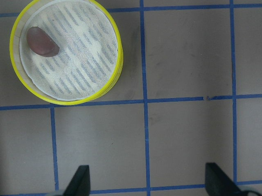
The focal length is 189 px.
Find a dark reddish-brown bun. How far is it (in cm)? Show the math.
Location: (42, 41)
Endpoints: (33, 51), (48, 35)
Apparent size = √((48 − 33)² + (51 − 35)²) = 22 px
Real size ≈ 4.3 cm
Distance from the camera = focal length × real size / apparent size = 189 × 4.3 / 22 = 36.9 cm
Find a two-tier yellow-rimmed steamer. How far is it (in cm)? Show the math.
Location: (118, 53)
Endpoints: (9, 52), (122, 52)
Apparent size = 122 − 9 = 113 px
Real size ≈ 22.3 cm
Distance from the camera = focal length × real size / apparent size = 189 × 22.3 / 113 = 37.3 cm
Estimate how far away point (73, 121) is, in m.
0.50
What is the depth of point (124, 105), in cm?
49.8
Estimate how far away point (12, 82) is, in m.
0.49
